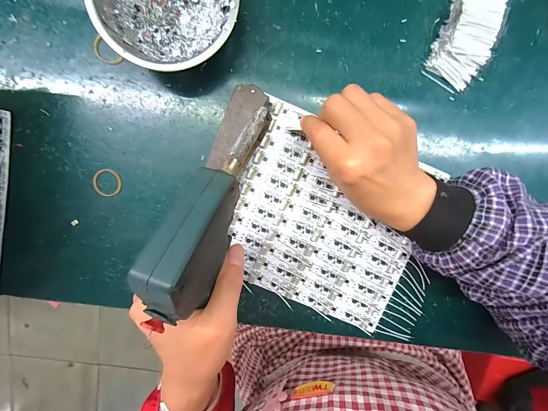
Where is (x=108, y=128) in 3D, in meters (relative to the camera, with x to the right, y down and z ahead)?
(-0.174, -0.081, 0.246)

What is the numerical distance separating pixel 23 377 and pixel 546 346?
5.920ft

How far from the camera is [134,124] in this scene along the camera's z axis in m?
0.247

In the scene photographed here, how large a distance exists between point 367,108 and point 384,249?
159 mm

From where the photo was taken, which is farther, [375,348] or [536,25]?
[375,348]

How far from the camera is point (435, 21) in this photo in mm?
236

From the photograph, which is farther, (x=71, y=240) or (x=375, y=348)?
(x=375, y=348)

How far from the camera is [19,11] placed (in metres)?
0.228

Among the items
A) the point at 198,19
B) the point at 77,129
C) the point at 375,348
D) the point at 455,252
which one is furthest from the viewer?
the point at 375,348

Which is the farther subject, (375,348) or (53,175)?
(375,348)

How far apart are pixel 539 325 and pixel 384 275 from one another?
0.417ft

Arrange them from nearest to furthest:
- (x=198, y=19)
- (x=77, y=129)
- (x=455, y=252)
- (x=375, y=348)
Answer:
(x=455, y=252) → (x=198, y=19) → (x=77, y=129) → (x=375, y=348)

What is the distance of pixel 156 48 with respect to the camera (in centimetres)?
22.7

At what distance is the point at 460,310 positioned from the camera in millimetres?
271

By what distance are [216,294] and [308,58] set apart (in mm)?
240

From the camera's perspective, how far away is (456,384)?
34.0 cm

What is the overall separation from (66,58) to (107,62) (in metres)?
0.040

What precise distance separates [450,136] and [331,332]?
0.256 meters

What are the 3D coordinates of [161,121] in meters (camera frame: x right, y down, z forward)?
(-0.119, -0.088, 0.246)

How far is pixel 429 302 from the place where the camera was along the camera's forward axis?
0.883 ft

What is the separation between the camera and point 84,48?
0.768 feet

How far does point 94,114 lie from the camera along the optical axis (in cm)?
24.4

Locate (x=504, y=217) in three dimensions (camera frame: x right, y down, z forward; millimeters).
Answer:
(182, 10, 185)
